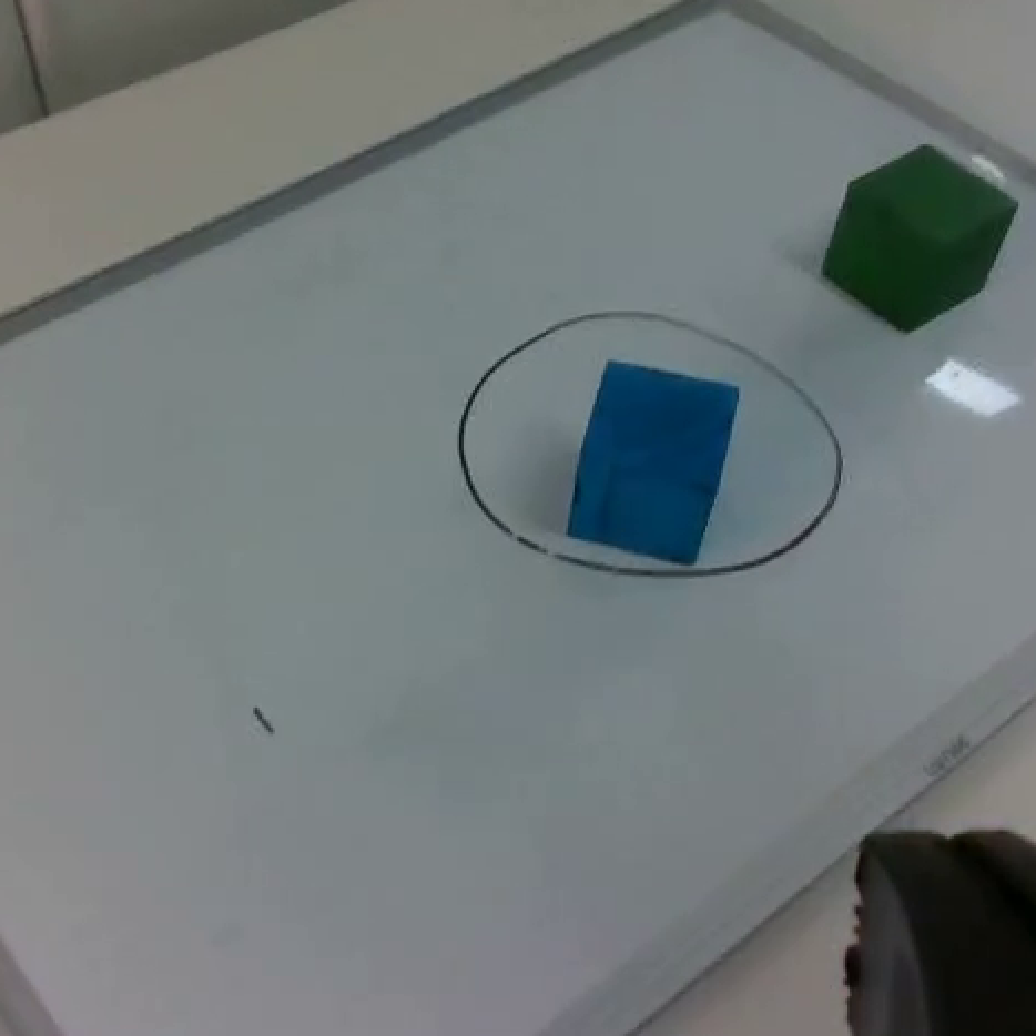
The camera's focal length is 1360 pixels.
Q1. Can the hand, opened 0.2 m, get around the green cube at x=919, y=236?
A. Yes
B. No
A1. A.

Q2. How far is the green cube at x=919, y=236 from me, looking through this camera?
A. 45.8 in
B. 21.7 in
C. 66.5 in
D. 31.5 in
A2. B.

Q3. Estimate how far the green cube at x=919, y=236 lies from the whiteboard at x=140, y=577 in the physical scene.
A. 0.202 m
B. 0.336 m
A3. B.

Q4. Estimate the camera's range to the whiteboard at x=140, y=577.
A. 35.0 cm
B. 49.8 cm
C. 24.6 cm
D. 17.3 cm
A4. B.

